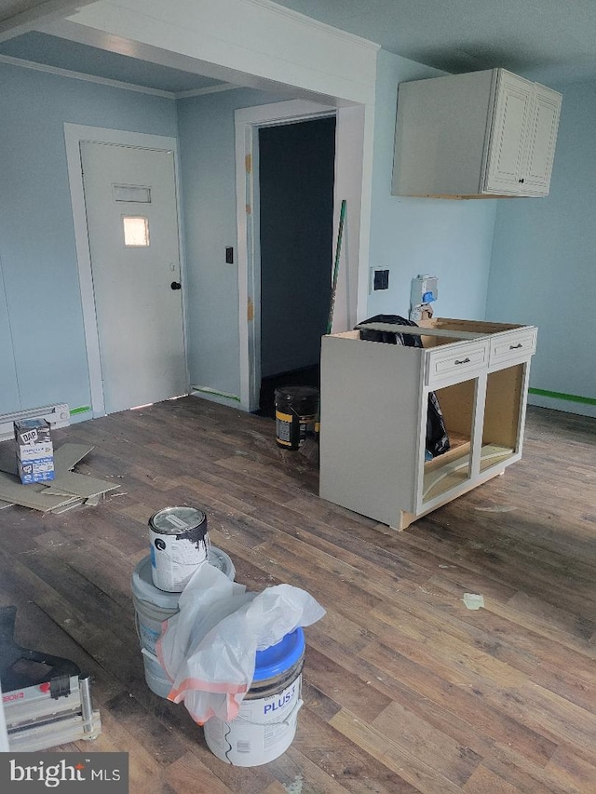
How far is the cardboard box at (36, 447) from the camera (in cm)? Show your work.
Edges: (32, 419), (38, 483)
True span: about 35.9 cm
Span in the image = sqrt((38 - 32)^2 + (483 - 419)^2) = 64 px
Focal length: about 580 px
Distance from the camera = focal length * true span / span in the image = 580 * 35.9 / 64 = 325.3 cm
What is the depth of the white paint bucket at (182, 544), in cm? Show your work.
Edges: (178, 506), (178, 593)
True span: about 25.1 cm
Span in the image = 593 - 506 = 87 px
Distance from the camera = focal length * true span / span in the image = 580 * 25.1 / 87 = 167.3 cm
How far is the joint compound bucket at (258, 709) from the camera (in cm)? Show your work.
Edges: (304, 633), (215, 756)
True span: about 40.7 cm
Span in the image = sqrt((304 - 215)^2 + (756 - 633)^2) = 152 px
Distance from the camera = focal length * true span / span in the image = 580 * 40.7 / 152 = 155.3 cm
